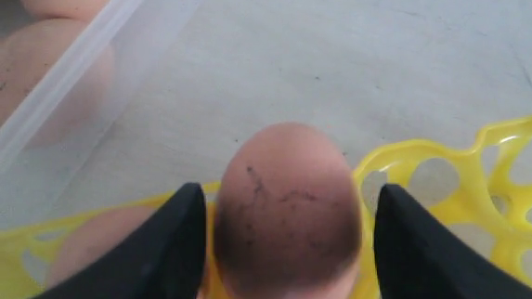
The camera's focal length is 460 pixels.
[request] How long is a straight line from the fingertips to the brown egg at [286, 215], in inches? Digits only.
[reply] 0.8
